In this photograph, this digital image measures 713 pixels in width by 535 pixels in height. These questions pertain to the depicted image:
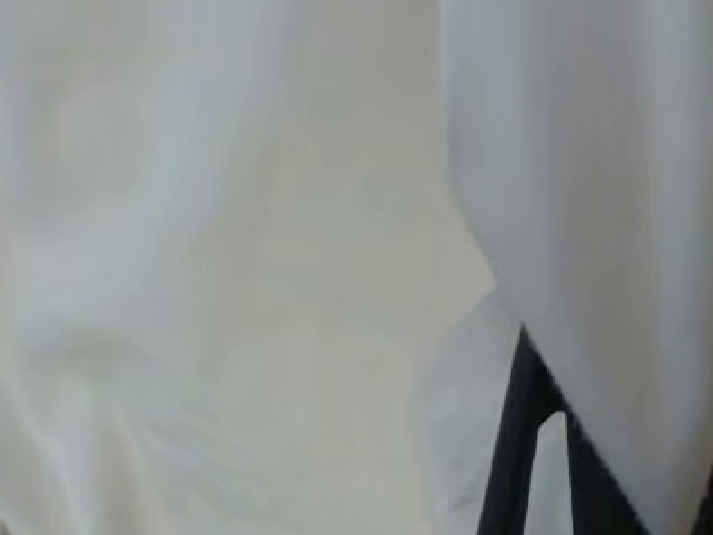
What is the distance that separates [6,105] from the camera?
0.767 ft

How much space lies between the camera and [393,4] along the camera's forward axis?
0.188 meters

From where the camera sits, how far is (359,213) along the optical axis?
0.635 ft

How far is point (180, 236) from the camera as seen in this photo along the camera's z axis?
213 mm

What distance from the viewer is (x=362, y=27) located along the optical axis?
0.628ft

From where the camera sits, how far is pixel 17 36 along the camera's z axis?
0.228 metres

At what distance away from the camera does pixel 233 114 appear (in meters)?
0.206

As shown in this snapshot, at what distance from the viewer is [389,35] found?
0.189 m
